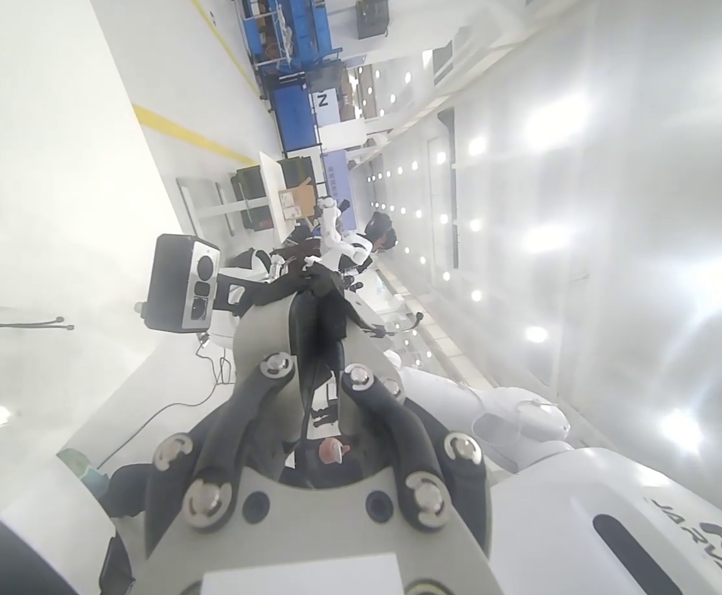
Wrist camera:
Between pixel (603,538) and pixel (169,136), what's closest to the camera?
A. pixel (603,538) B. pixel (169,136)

A.

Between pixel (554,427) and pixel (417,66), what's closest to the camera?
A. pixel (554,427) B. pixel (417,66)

A.

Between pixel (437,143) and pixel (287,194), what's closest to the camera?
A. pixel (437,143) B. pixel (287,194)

B.

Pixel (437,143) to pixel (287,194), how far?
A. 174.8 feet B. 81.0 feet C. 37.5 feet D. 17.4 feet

D.

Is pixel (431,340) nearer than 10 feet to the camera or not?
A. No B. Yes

A.

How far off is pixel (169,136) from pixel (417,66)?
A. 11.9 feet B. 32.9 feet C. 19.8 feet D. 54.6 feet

C.

